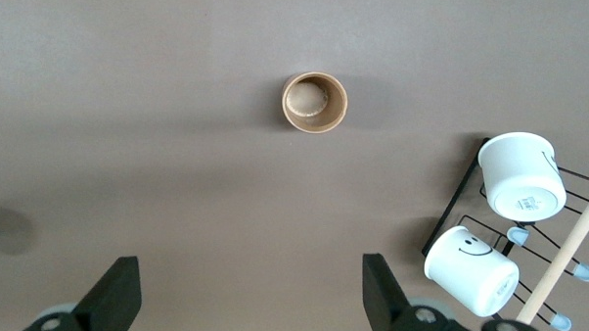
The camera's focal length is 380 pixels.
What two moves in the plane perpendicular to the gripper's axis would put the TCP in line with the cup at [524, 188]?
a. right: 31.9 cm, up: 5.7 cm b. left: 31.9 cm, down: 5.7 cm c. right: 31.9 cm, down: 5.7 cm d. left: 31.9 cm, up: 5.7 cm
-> c
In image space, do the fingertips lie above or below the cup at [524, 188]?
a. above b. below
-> b
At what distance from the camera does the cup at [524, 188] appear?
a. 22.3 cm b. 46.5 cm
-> b
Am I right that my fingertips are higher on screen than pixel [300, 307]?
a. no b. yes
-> b
